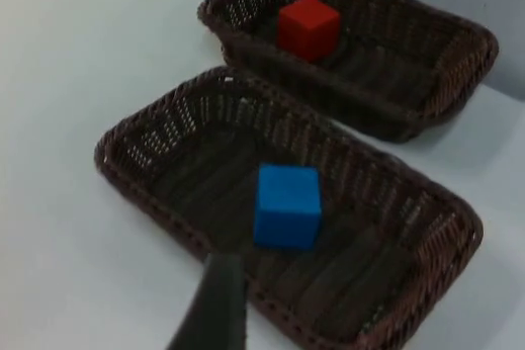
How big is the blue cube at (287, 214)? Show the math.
True size: about 7.0 cm
Edge pixels: (285, 248), (291, 166)
Size in pixels = sqrt((291 - 285)^2 + (248 - 166)^2) = 82 px
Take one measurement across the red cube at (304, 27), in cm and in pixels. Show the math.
True size: about 6.7 cm
Edge pixels: (277, 24), (337, 32)
Size in pixels = sqrt((337 - 277)^2 + (32 - 24)^2) = 61 px
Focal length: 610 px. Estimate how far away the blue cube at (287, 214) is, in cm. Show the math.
Depth = focal length * true size / size in pixels = 610 * 7.0 / 82 = 52.1 cm
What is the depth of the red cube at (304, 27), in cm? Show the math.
Depth = focal length * true size / size in pixels = 610 * 6.7 / 61 = 67.0 cm
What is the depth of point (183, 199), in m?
0.555
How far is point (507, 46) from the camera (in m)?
0.698
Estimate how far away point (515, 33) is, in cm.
68.5
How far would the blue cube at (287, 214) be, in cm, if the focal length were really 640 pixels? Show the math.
Depth = focal length * true size / size in pixels = 640 * 7.0 / 82 = 54.6 cm
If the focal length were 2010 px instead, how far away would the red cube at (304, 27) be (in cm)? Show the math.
Depth = focal length * true size / size in pixels = 2010 * 6.7 / 61 = 220.8 cm
